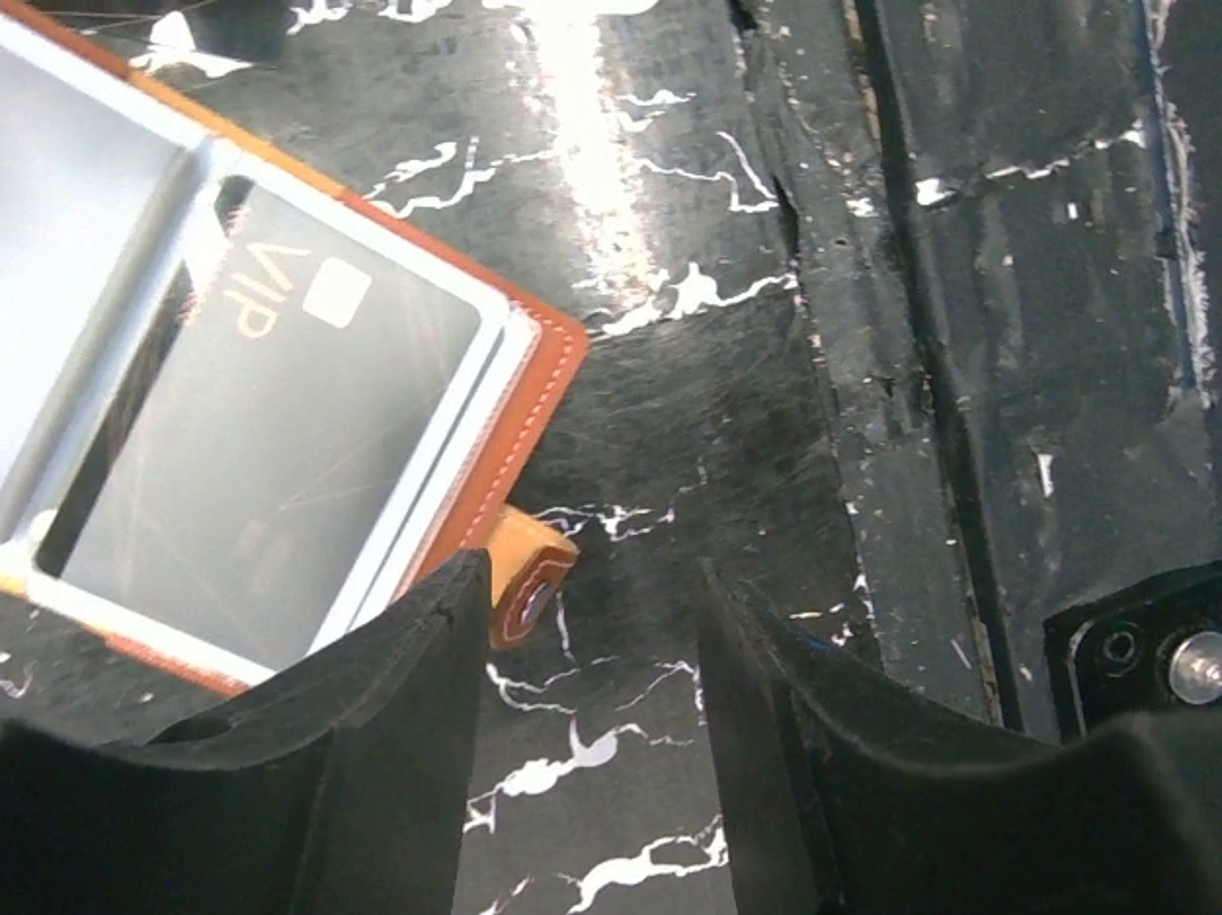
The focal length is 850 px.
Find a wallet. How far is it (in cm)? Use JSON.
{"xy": [211, 463], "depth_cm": 16.3}
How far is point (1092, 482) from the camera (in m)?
0.215
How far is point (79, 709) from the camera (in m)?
0.179
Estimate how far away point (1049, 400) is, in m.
0.210
